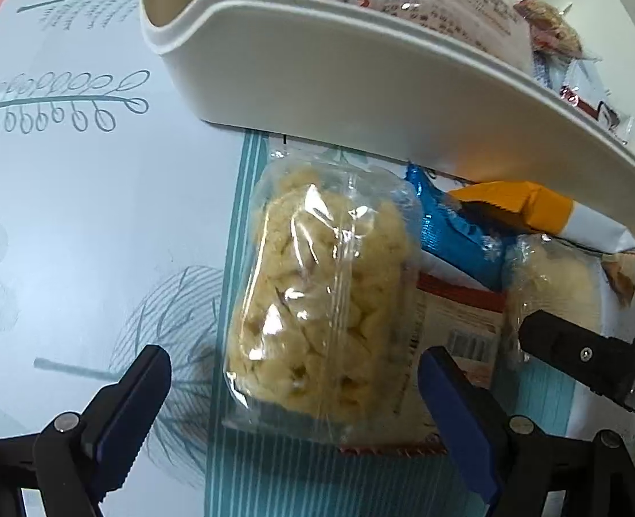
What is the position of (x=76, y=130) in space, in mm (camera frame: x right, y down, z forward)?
(-114, -62, 132)

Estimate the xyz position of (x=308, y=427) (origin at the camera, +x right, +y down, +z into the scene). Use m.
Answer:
(-0.002, 0.059, 0.114)

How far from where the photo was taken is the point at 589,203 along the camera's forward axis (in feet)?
0.497

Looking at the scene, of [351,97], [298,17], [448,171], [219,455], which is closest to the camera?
[298,17]

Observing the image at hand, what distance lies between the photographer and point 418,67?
87 mm

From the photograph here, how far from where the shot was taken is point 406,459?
0.149m

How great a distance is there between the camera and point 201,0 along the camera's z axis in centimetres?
6.7

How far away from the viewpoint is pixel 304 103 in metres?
0.119

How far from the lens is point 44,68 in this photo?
0.130 metres

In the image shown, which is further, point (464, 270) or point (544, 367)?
point (544, 367)

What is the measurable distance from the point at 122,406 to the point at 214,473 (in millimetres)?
78

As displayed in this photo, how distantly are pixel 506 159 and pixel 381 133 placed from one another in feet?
0.184

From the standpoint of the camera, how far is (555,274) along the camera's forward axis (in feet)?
0.467

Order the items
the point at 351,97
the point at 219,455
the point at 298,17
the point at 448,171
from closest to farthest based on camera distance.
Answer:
the point at 298,17
the point at 351,97
the point at 219,455
the point at 448,171

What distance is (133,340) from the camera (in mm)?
129

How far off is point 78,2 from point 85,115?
0.098 metres

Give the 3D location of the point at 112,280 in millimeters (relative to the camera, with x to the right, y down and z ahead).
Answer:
(-85, 9, 130)

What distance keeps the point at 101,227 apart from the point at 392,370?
0.437 ft

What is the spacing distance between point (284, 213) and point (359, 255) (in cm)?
3.0

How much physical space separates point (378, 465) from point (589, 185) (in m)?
0.168

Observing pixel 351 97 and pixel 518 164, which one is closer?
pixel 351 97

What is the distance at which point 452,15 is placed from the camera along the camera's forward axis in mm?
110

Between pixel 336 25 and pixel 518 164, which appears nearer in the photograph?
pixel 336 25
